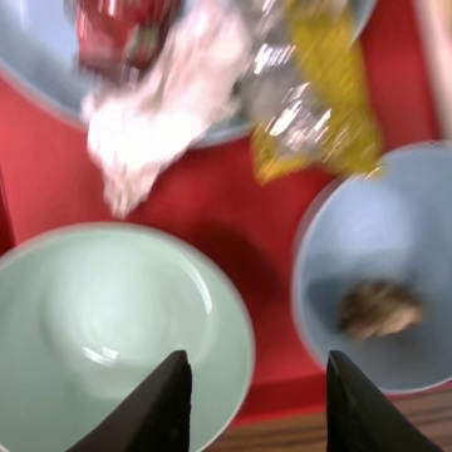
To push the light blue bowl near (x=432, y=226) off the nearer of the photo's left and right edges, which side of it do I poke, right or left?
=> left
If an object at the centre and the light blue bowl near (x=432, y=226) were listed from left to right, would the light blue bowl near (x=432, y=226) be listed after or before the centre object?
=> after
